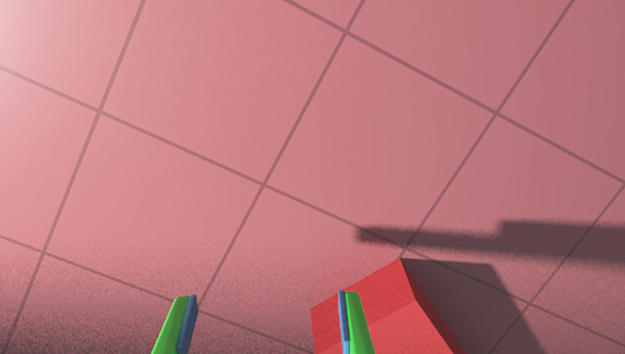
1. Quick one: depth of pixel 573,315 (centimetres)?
19.0 cm
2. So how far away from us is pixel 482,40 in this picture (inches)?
5.9 in
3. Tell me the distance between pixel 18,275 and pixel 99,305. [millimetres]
26 mm
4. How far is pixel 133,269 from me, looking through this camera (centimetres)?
17.2 cm
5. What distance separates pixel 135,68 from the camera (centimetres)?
14.7 cm
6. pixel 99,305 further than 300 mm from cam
no
